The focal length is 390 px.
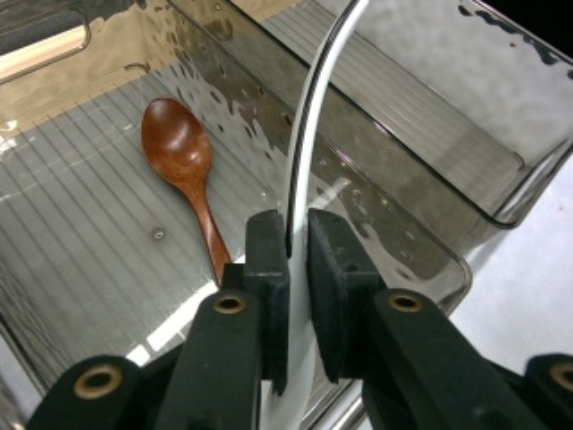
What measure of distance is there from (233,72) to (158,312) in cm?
13.9

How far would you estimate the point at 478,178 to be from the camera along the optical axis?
0.30m

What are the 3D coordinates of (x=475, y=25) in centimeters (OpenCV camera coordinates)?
(13.5, -13.6, 28.7)

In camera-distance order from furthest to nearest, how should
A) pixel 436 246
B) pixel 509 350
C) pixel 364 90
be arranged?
1. pixel 364 90
2. pixel 509 350
3. pixel 436 246

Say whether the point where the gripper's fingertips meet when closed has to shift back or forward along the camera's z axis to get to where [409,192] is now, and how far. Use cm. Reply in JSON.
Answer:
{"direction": "forward", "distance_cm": 9.5}

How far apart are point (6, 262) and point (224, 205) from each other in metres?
0.12

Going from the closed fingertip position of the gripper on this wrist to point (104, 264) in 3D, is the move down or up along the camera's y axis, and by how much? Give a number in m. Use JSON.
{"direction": "down", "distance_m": 0.020}

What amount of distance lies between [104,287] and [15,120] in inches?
5.05

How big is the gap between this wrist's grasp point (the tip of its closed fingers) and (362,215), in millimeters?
94

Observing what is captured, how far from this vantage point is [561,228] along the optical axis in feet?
0.97

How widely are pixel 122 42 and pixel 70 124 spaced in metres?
0.07

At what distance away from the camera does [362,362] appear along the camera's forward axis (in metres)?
0.08

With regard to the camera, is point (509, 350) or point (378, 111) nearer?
point (509, 350)

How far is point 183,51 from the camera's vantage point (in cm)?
24.8

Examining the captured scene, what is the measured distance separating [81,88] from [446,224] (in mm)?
249

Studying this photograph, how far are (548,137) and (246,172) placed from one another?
22.2cm

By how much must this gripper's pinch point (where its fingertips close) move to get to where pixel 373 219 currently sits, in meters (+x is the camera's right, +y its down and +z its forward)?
(0.040, -0.005, 0.081)

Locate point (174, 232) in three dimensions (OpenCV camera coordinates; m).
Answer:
(-0.068, 0.010, 0.230)

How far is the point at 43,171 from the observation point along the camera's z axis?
229mm

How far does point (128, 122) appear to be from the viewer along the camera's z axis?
0.26 metres

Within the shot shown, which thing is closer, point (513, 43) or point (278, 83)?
point (278, 83)

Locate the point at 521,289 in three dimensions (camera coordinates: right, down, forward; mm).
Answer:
(153, 49, 263)

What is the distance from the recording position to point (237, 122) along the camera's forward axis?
244 mm

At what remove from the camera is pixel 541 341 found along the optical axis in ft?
0.81

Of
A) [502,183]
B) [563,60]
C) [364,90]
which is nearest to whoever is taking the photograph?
[563,60]

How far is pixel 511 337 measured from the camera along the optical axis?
0.24 m
